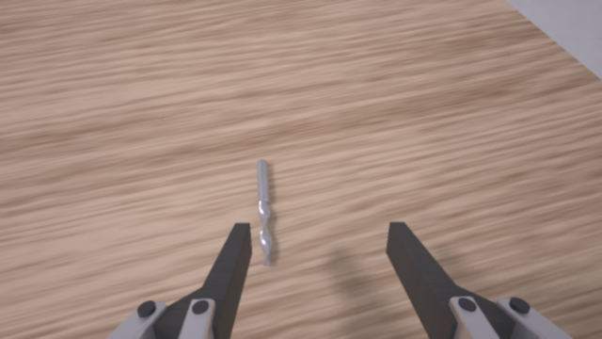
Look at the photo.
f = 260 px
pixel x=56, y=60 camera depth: 30.1 centimeters
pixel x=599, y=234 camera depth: 18.8 centimeters
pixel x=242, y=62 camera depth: 29.3 centimeters
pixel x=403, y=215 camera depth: 19.8 centimeters
